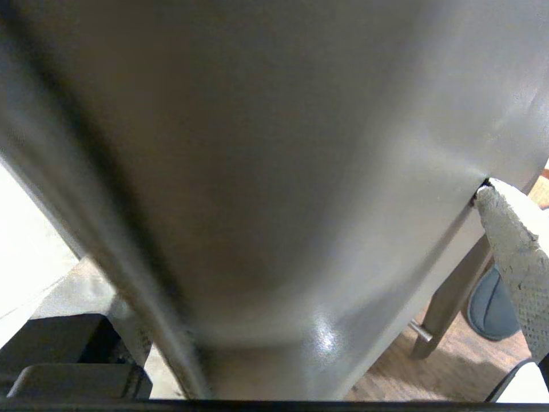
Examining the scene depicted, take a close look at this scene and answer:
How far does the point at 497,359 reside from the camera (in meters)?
0.716

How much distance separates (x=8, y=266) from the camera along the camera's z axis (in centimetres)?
92.2

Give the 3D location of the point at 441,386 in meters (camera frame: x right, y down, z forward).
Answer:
(0.324, 0.350, 0.689)

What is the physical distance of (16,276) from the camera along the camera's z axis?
90.3 centimetres

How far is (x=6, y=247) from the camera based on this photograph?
0.964 meters

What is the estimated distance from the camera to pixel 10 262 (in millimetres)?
932

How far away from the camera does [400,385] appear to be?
0.694 meters

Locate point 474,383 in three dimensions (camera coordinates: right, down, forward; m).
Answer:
(0.392, 0.347, 0.688)

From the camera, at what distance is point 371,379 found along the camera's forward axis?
2.330ft

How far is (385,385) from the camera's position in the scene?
696mm

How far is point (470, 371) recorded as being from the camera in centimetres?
70.4
